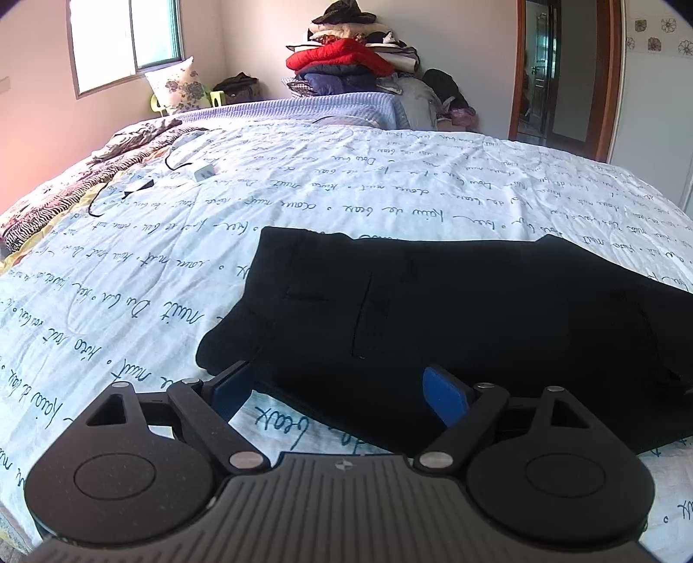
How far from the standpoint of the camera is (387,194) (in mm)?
408

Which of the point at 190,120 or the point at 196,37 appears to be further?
the point at 196,37

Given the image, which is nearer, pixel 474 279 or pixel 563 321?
pixel 563 321

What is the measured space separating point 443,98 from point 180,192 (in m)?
2.254

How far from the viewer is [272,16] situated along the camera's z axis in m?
2.097

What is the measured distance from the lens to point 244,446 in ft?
0.212

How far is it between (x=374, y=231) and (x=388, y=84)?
6.961 ft

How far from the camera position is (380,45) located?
173.8 cm

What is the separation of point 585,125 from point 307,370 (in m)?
4.514

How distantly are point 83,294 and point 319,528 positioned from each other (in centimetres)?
37.5

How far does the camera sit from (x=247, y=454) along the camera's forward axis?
62mm

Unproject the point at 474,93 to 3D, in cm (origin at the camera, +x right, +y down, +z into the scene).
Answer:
(108.6, -161.2, 212.7)

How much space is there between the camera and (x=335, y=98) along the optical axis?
118.6cm

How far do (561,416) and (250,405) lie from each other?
17.0cm

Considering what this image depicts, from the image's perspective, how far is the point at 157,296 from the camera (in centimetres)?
27.1

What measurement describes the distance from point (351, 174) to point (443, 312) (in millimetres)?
309

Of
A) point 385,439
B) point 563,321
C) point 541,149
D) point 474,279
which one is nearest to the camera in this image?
point 385,439

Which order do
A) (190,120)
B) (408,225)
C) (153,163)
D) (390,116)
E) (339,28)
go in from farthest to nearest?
(339,28) > (190,120) > (390,116) > (153,163) > (408,225)

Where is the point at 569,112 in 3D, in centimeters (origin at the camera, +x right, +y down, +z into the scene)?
(289.5, -225.4, 286.9)

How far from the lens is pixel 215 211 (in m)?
0.393

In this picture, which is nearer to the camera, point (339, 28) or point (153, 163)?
point (153, 163)

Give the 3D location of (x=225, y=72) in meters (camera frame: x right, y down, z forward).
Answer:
(-1.159, -2.168, 2.540)

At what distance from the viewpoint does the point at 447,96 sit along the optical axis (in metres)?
2.032
